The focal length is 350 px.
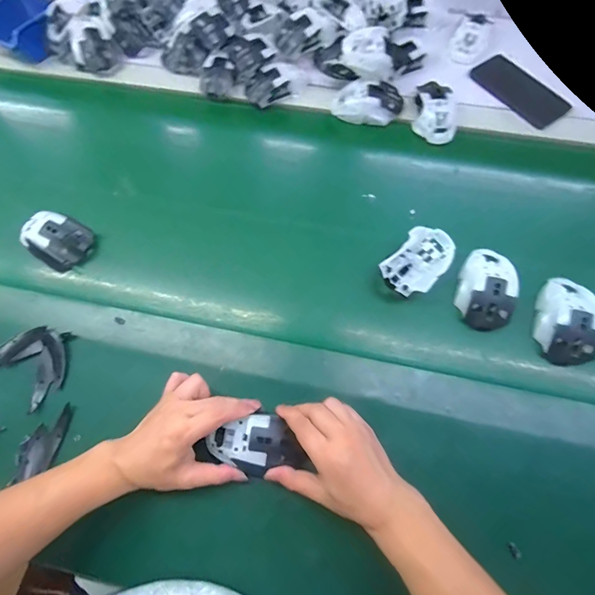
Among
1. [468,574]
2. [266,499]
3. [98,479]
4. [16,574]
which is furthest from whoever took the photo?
[16,574]

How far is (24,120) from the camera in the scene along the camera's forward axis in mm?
862

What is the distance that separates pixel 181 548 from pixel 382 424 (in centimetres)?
26.9

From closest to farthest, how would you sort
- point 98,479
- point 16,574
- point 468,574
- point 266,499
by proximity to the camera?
point 468,574 < point 98,479 < point 266,499 < point 16,574

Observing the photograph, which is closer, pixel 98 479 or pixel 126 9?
pixel 98 479

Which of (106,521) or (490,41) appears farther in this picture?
(490,41)

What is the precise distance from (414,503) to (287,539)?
0.16 meters

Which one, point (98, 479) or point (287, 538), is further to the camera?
point (287, 538)

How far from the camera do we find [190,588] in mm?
365

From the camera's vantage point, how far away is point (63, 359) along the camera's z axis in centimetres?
46.0

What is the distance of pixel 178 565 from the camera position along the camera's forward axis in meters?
0.40

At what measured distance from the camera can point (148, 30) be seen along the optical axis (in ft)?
2.08

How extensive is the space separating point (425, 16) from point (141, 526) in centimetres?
90.0

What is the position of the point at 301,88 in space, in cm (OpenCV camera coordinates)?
(0.7, -36.0, 60.9)

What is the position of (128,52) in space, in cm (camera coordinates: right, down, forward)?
(-31.0, -44.9, 64.7)

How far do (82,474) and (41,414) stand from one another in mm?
129

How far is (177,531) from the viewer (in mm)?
399

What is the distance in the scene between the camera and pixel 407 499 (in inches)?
13.63

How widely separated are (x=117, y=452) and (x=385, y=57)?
2.138 feet

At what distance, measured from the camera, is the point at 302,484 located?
378mm

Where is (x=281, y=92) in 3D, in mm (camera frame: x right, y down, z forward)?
(-27, -347, 598)

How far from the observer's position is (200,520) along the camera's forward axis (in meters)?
0.40

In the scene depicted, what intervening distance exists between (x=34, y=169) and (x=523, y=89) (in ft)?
3.95
